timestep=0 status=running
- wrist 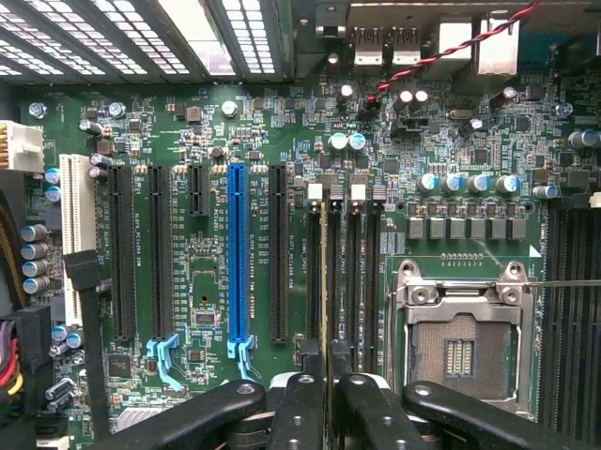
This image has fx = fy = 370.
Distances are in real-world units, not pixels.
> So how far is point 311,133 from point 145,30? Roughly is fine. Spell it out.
eighty-seven millimetres
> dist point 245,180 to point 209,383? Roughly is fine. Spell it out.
one hundred twelve millimetres
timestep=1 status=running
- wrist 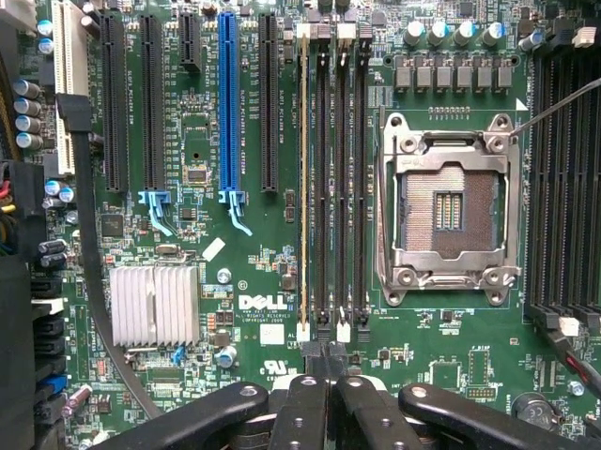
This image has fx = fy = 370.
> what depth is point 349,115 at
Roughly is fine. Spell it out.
one hundred ninety-five millimetres
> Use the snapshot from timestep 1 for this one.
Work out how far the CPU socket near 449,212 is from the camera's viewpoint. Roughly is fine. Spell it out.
one hundred ninety-seven millimetres
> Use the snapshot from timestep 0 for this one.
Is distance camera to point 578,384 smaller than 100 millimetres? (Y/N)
N
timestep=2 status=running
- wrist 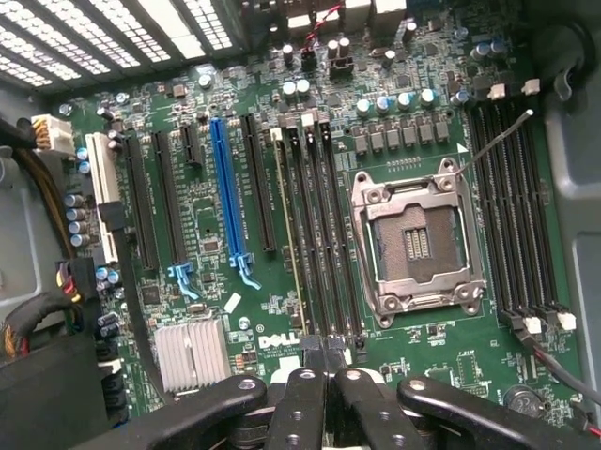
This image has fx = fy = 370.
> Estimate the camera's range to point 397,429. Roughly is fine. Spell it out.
seventy-nine millimetres
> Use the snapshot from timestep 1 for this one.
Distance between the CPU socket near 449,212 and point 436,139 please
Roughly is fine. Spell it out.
thirty-nine millimetres
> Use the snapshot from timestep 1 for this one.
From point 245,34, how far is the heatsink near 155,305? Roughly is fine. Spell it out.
one hundred fifty-two millimetres
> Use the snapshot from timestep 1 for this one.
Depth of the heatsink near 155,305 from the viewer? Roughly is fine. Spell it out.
one hundred ninety-six millimetres
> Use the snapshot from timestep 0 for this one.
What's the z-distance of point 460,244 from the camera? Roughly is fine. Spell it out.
one hundred ninety-two millimetres
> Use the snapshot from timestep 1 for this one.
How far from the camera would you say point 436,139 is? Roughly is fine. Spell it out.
one hundred ninety-four millimetres
